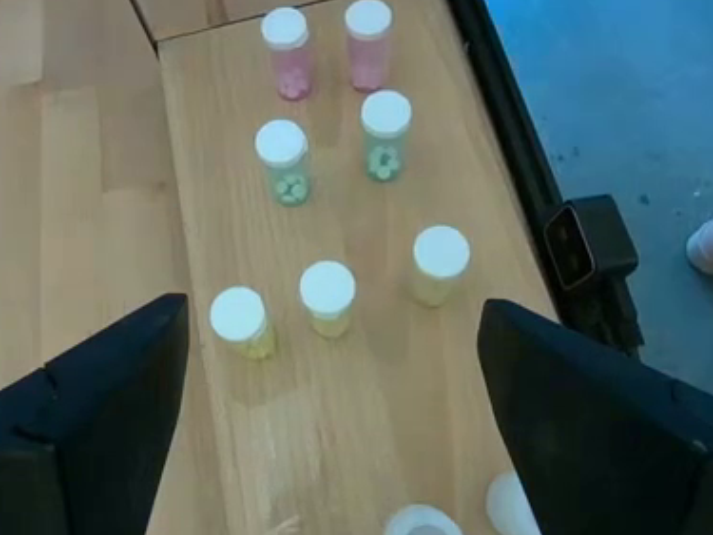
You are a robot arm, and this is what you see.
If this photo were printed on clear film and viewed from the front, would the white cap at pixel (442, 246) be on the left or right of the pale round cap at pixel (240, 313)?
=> right
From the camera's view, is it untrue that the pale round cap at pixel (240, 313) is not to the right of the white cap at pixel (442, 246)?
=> no
